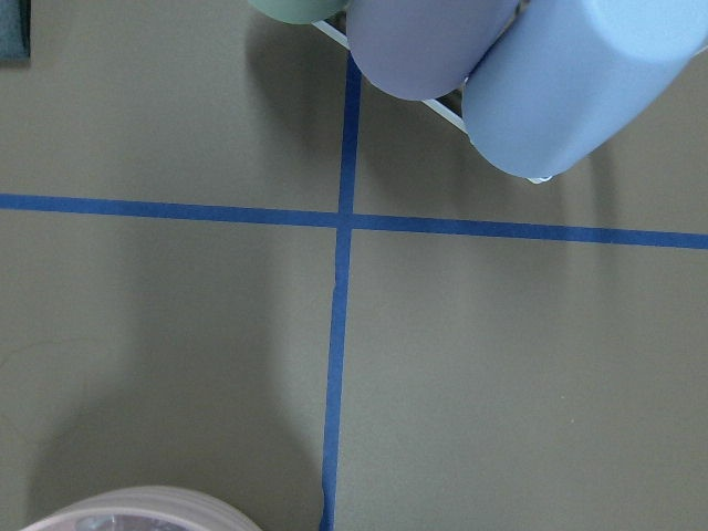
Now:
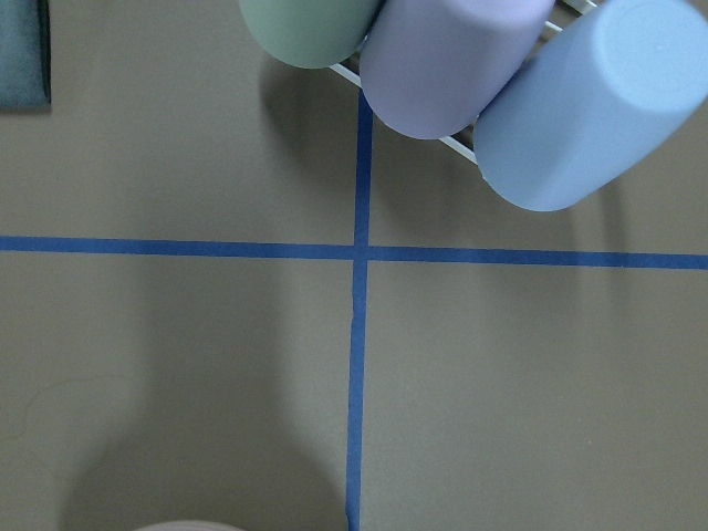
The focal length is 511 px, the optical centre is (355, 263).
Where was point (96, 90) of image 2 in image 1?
[77, 44]
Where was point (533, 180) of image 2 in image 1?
[521, 142]
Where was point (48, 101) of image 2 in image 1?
[27, 54]
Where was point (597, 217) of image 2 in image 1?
[588, 191]
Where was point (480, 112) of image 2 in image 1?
[469, 73]
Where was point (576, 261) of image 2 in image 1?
[565, 236]
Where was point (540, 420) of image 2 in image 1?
[522, 397]
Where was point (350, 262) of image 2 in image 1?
[333, 230]
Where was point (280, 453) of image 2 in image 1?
[257, 422]
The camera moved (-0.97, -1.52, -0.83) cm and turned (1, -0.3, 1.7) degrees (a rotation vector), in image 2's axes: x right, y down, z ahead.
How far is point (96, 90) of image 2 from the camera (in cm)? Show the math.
Match in image 1: (77, 44)
Lens distortion: small
Corrected for the turn = (77, 44) rotated by (-1, 0.3, -1.7) degrees = (76, 63)
Shift in y = 63 - 90 = -27 px
Pixels from centre = 63 - 263 = -200 px
Depth = (focal length · move down - pixels from centre · move ahead) / shift = (511 · (-1.52) - (-200) · (-0.83)) / (-27) = (-776.72 - 166) / (-27) = -942.72 / (-27) = 34.9 cm
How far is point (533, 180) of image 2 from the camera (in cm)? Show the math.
Match in image 1: (521, 142)
Lens distortion: small
Corrected for the turn = (521, 142) rotated by (-1, 0.3, -1.7) degrees = (520, 146)
Shift in y = 146 - 180 = -34 px
Pixels from centre = 146 - 263 = -117 px
Depth = (focal length · move down - pixels from centre · move ahead) / shift = (511 · (-1.52) - (-117) · (-0.83)) / (-34) = (-776.72 - 97.11) / (-34) = -873.83 / (-34) = 25.7 cm
